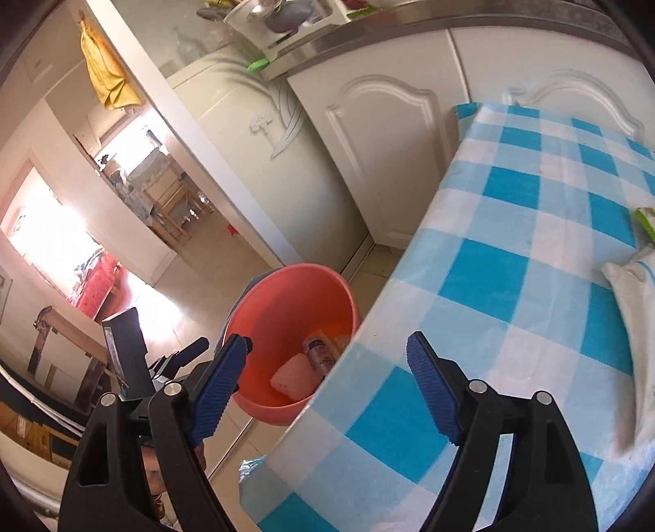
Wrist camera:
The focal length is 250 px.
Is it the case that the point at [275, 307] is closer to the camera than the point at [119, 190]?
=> yes
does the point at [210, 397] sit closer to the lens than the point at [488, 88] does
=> yes
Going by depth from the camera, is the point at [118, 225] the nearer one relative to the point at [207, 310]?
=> no
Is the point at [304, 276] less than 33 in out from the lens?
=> yes
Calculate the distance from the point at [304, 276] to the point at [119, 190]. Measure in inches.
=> approximately 101.3 in
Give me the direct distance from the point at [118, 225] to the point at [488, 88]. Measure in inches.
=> approximately 104.4 in
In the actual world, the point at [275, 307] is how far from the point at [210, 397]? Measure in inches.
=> approximately 13.9 in
